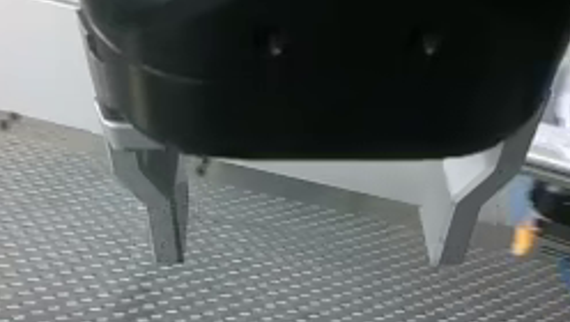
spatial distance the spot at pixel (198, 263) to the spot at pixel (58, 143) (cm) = 27.4
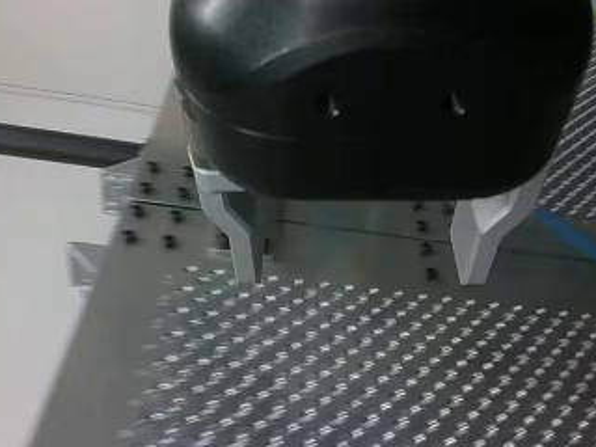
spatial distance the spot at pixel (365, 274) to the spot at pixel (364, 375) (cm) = 9.5
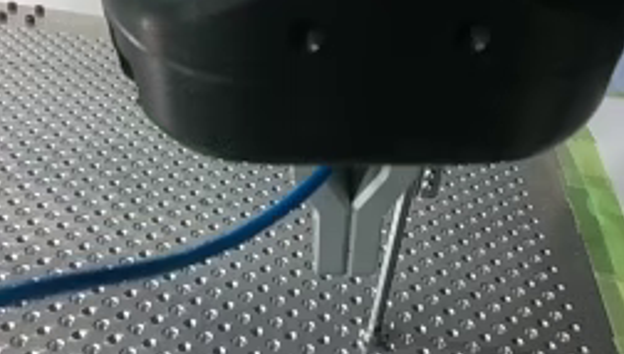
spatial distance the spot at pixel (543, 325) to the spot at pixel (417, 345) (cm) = 9.2
